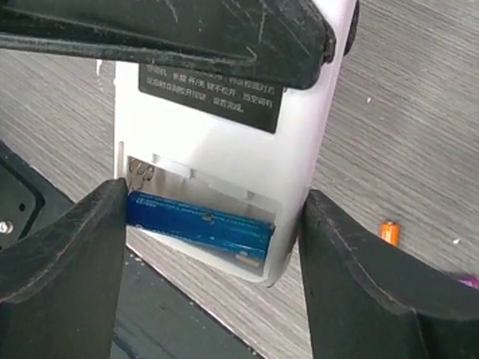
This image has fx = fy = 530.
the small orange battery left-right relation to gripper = right
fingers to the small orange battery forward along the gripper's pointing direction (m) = 0.071
